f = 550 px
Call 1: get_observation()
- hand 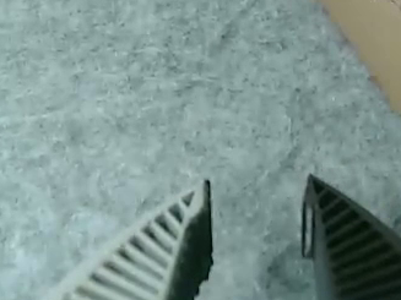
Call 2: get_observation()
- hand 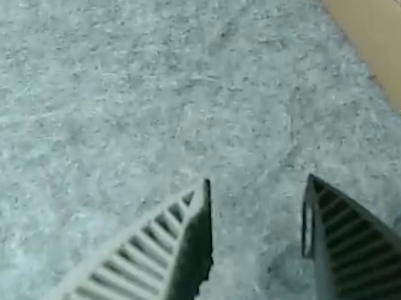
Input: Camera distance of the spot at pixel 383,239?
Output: 4.3 in from the camera.
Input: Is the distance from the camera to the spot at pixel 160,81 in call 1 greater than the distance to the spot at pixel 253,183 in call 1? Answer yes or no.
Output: Yes
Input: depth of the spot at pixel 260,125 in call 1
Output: I'd estimate 9.3 in.
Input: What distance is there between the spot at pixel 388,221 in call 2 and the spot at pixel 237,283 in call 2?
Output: The distance is about 2.3 in.
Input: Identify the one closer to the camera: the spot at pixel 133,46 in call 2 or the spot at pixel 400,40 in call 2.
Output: the spot at pixel 400,40 in call 2
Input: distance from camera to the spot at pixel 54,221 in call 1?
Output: Approximately 9.0 in.
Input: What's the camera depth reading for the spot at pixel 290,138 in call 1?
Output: Close to 9.1 in.
